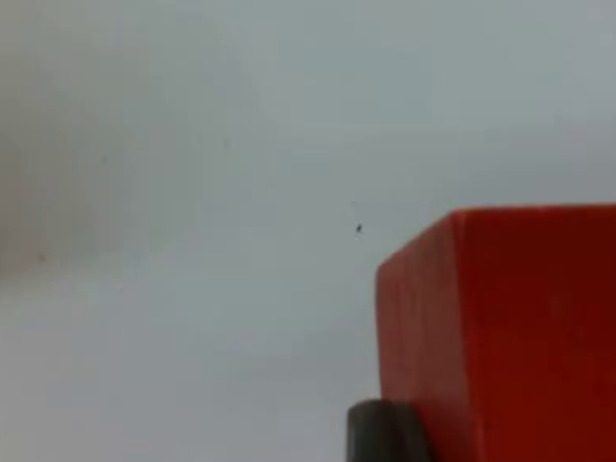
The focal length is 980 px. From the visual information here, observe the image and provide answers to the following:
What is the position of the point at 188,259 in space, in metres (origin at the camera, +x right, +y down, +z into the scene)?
(-0.049, 0.012, 0.405)

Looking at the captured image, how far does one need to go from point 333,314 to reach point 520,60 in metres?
0.15

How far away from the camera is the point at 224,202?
0.41 m

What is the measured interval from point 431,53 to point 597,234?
368mm

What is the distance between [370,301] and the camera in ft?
1.37

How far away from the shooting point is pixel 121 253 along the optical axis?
0.40m

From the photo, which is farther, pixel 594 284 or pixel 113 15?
pixel 113 15

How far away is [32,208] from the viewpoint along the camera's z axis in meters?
0.40

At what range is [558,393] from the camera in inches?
3.60

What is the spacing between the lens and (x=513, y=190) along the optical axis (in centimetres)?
44.5

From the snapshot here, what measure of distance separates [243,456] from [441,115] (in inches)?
6.87

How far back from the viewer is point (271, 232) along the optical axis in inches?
16.37

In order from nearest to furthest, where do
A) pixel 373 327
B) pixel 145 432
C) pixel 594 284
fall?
pixel 594 284 → pixel 145 432 → pixel 373 327

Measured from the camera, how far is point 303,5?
17.41 inches

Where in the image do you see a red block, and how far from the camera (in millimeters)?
(591,385), 92 millimeters

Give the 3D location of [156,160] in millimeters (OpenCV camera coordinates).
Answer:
(-64, -30, 411)

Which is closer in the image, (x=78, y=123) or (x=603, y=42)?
(x=78, y=123)

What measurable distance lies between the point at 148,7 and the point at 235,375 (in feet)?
0.54
